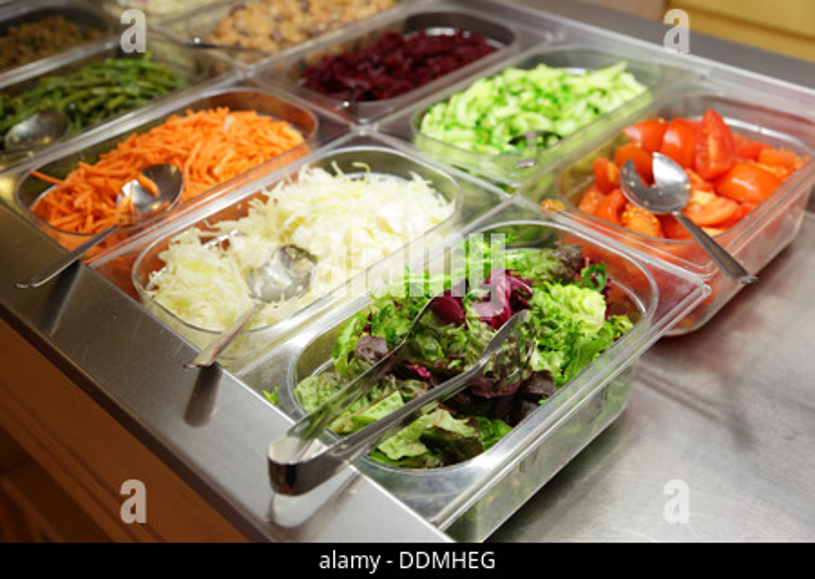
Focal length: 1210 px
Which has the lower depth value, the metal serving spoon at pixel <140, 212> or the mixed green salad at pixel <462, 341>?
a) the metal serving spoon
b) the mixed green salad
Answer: b
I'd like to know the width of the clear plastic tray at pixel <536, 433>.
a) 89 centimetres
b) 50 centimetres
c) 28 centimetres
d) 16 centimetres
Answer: d
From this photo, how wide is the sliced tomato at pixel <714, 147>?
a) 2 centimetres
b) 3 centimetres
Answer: b
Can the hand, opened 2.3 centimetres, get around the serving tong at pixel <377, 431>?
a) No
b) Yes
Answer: a
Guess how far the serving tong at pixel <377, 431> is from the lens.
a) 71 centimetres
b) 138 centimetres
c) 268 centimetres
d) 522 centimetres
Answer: a
